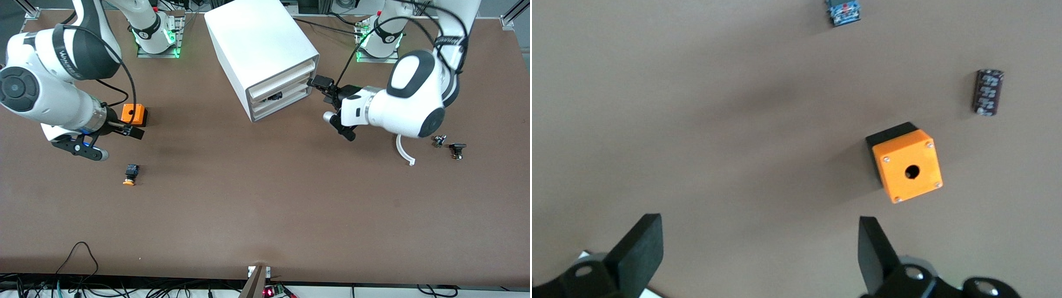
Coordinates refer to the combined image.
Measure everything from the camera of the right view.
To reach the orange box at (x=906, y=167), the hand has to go right.
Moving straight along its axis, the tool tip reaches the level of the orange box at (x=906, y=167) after 27.2 centimeters.
